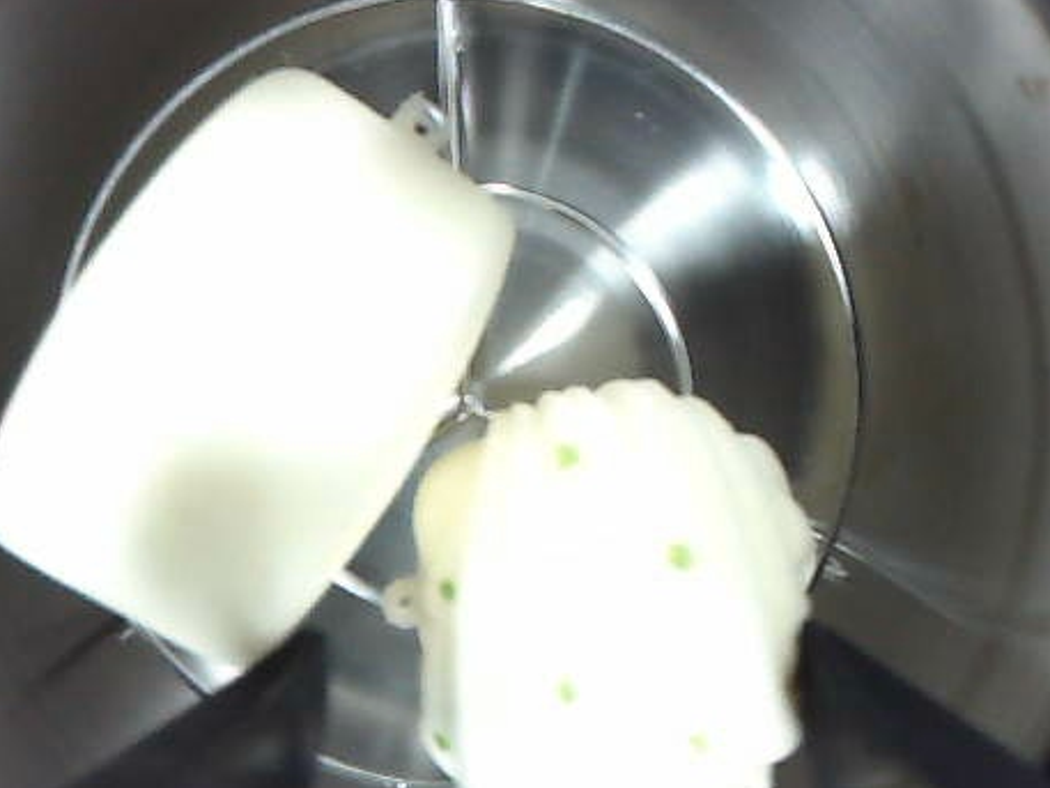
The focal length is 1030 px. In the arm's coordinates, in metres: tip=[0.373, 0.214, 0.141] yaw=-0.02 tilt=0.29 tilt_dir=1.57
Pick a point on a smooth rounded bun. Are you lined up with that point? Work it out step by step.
Smooth rounded bun: at (244, 439)
Spot straight below the gripper: (569, 661)
Offset right in the picture ≈ -0.034 m
Offset up in the picture ≈ 0.027 m
Picture right, in the arm's axes = (cos(yaw), sin(yaw)) = (cos(-0.02), sin(-0.02)) = (1.000, -0.020)
Picture up, in the arm's axes = (-sin(yaw), cos(yaw)) = (0.020, 1.000)
Move = offset right × picture right + offset up × picture up = -0.034 × (1.000, -0.020) + 0.027 × (0.020, 1.000) = (-0.033, 0.028) m
Target = tip + move = (0.373, 0.214) + (-0.033, 0.028) = (0.340, 0.242) m
Length of the move = √((-0.033)² + 0.028²) = 0.043 m
Lined up (within 0.02 m)? 0.043 ≥ 0.02, so no
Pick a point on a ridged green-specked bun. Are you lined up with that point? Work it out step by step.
Ridged green-specked bun: at (612, 621)
Spot straight below the gripper: (569, 661)
Offset right in the picture ≈ 0.004 m
Offset up in the picture ≈ 0.008 m
Picture right, in the arm's axes = (cos(yaw), sin(yaw)) = (cos(-0.02), sin(-0.02)) = (1.000, -0.020)
Picture up, in the arm's axes = (-sin(yaw), cos(yaw)) = (0.020, 1.000)
Move = offset right × picture right + offset up × picture up = 0.004 × (1.000, -0.020) + 0.008 × (0.020, 1.000) = (0.004, 0.008) m
Target = tip + move = (0.373, 0.214) + (0.004, 0.008) = (0.377, 0.222) m
Length of the move = √(0.004² + 0.008²) = 0.009 m
Lined up (within 0.02 m)? 0.009 < 0.02, so yes
